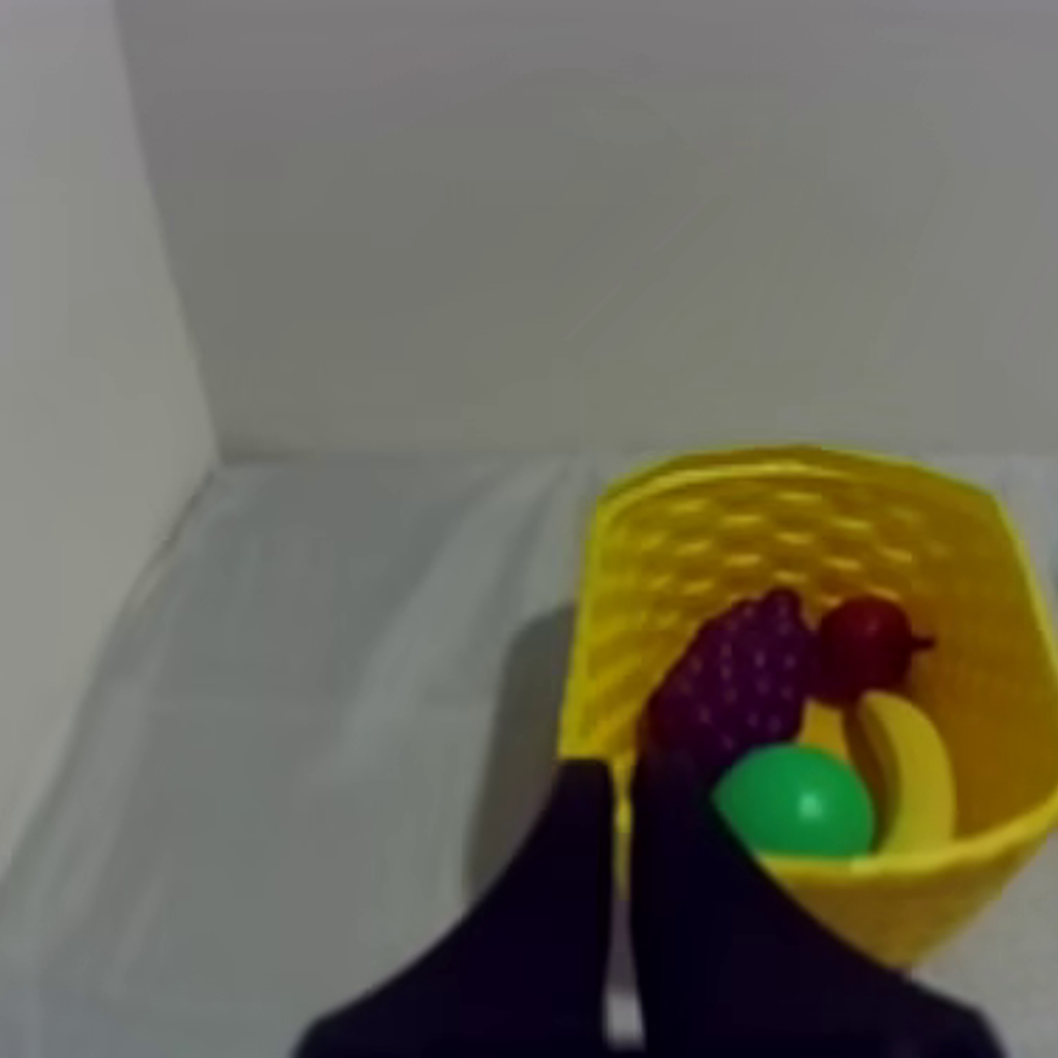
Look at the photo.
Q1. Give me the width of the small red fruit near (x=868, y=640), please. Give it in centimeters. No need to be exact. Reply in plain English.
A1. That'd be about 5 centimetres.

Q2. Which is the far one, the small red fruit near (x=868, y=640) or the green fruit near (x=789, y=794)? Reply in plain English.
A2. It would be the small red fruit.

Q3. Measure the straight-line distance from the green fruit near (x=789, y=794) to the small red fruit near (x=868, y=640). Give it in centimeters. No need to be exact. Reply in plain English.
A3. ~12 centimetres

